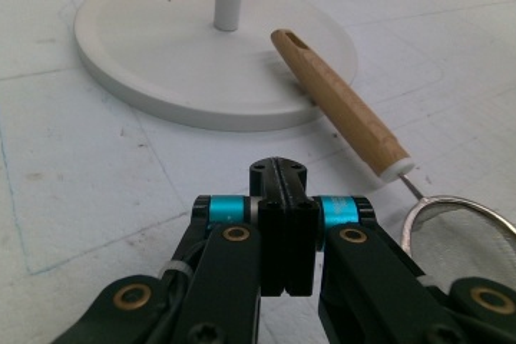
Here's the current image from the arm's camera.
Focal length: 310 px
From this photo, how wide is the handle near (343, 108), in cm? Around 2 centimetres
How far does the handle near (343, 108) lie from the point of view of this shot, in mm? Around 171 millimetres
